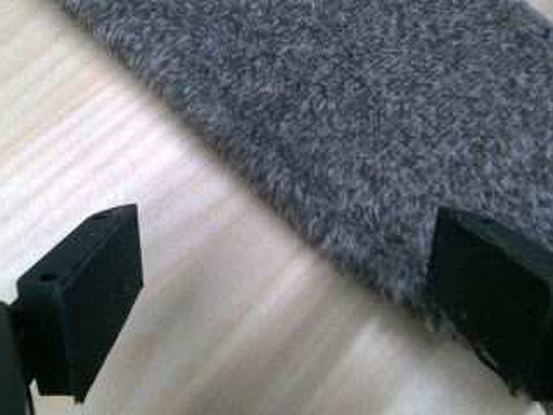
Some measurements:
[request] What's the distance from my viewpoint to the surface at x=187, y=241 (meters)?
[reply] around 0.124 m
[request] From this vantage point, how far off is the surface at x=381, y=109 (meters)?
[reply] around 0.141 m
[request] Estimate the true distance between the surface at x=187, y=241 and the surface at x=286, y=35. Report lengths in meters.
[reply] around 0.088 m
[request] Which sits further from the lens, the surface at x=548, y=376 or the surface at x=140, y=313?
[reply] the surface at x=140, y=313
